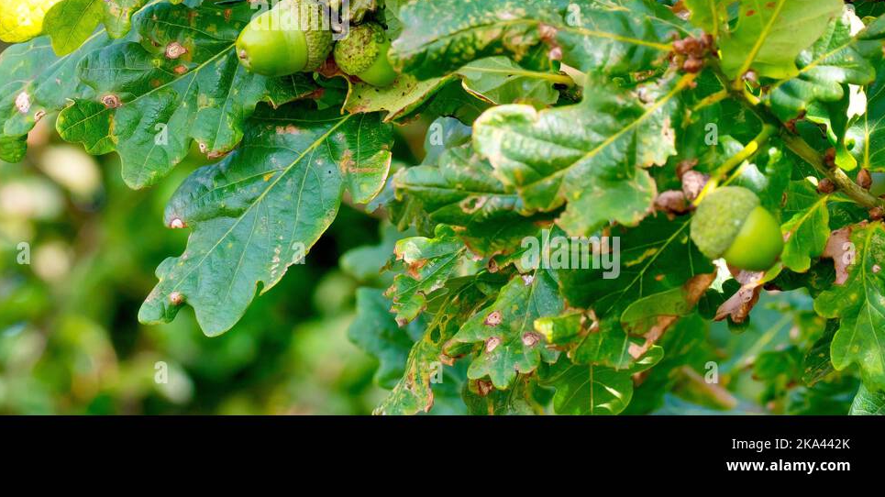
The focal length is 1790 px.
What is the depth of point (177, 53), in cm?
47.9
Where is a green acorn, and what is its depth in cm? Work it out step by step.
Position in the image: (736, 228)
Edges: (698, 204), (778, 255)
Span in pixels = √((778 - 698)² + (255 - 204)²) = 95 px
Actual span ≈ 2.1 cm
Distance = focal length · actual span / span in pixels = 1790 · 2.1 / 95 = 39.6 cm
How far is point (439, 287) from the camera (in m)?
0.485
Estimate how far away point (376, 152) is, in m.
0.473
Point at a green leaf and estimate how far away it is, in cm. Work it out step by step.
Position in the image: (534, 20)
Edges: (400, 32), (677, 17)
Span in pixels = √((677 - 400)² + (32 - 17)²) = 277 px
Actual span ≈ 6.5 cm
Distance = focal length · actual span / span in pixels = 1790 · 6.5 / 277 = 42.0 cm
